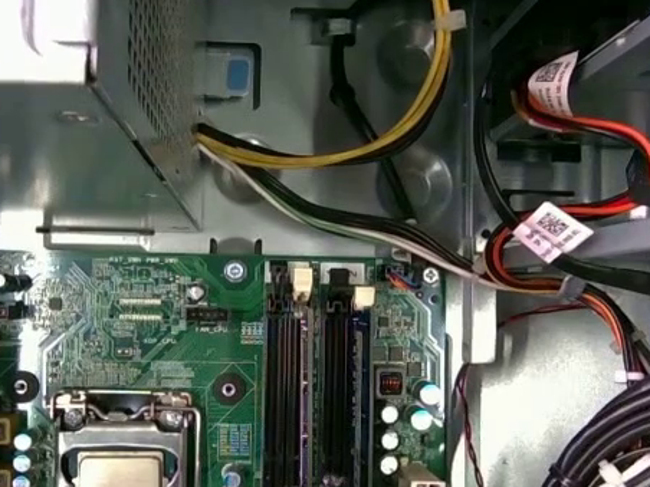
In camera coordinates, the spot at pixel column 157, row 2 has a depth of twelve centimetres.
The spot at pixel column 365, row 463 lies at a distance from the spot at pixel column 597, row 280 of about ten centimetres.
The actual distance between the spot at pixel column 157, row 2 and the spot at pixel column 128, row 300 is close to twelve centimetres.
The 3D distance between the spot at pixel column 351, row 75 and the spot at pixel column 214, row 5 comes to six centimetres.
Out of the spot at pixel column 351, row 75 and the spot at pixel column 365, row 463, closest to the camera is the spot at pixel column 365, row 463.
